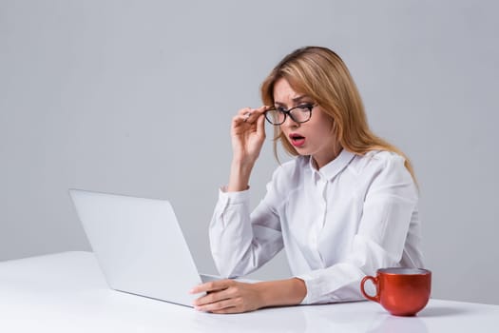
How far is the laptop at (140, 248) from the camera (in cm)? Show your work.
Opposite edges: (69, 190), (192, 305)
Actual size ≈ 33.0 cm
Size in pixels = √((192 − 69)² + (305 − 190)²) = 168 px
Focal length ≈ 1090 px
Distance from the camera = focal length × actual size ÷ size in pixels = 1090 × 33.0 ÷ 168 = 214.1 cm
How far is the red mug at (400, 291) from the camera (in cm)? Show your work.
Opposite edges: (360, 289), (431, 289)
Actual size ≈ 13.0 cm
Size in pixels = 431 − 360 = 71 px
Distance from the camera = focal length × actual size ÷ size in pixels = 1090 × 13.0 ÷ 71 = 199.6 cm
